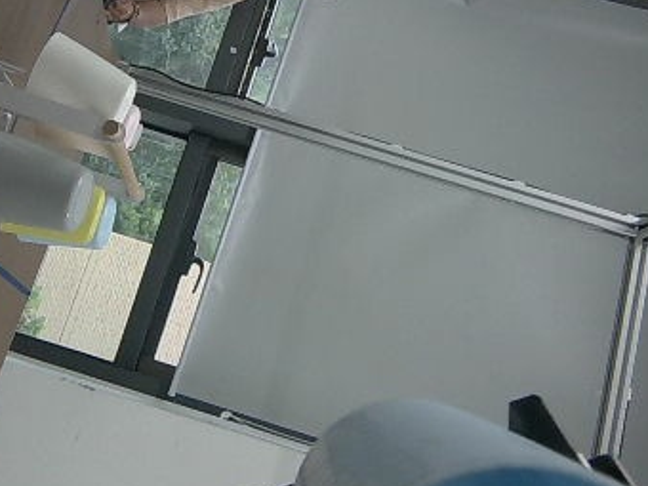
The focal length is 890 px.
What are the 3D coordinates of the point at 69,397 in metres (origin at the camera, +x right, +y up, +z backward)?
(-0.668, -0.406, -2.322)

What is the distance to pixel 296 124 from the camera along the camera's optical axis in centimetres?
143.4

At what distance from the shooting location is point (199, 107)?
1.429 m

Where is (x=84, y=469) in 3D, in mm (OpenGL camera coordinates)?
(-615, -582, -2292)

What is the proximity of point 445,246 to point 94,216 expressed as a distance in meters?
2.115

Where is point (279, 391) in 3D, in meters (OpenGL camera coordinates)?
(-0.136, -0.441, -2.688)

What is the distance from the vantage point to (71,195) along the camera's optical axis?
2.311ft

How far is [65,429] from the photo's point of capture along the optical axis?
230.4 cm

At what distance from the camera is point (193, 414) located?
7.979ft

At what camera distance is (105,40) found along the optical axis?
4.285 ft

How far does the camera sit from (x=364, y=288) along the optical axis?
2.771 meters

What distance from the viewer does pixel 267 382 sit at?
8.816 feet

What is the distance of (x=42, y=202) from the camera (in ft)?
2.309
